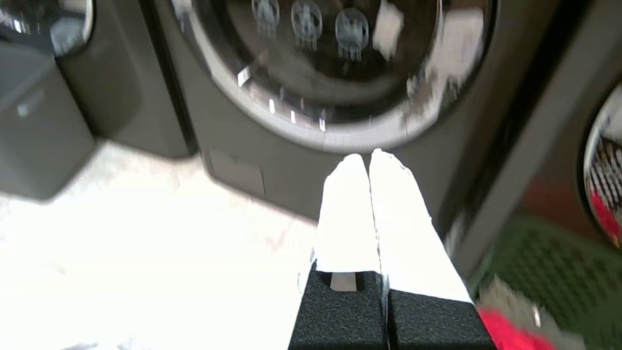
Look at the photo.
**how far away is the basket at (585,280) from the camera in this shot
Answer in a sentence.**
Along the camera's viewing axis, the basket at (585,280) is 72.2 cm out.

**Find the difference in distance from the camera, the spot at (165,42) versus the spot at (556,241). Answer in a sentence.**
Behind the spot at (556,241), at a greater camera distance, sits the spot at (165,42), by 19.8 cm.

**Estimate the camera's range to the spot at (202,265). Answer in a sentence.**
The spot at (202,265) sits 100.4 cm from the camera.

**Would you say the spot at (6,246) or the spot at (343,61) is farther from the camera? Answer in a sentence.**
Of the spot at (6,246) and the spot at (343,61), the camera is farther from the spot at (6,246).

**Estimate depth: the spot at (65,241). Answer in a sentence.**
The distance between the camera and the spot at (65,241) comes out to 106.0 cm.

**I want to know how far the spot at (47,5) is from the camera. Answer in a sentence.**
The camera sees the spot at (47,5) at a depth of 91.1 cm.

**I'd like to know the distance between the basket at (585,280) and the spot at (165,42). Answer in a sentence.**
A string stretched from the basket at (585,280) to the spot at (165,42) would measure 99.1 cm.

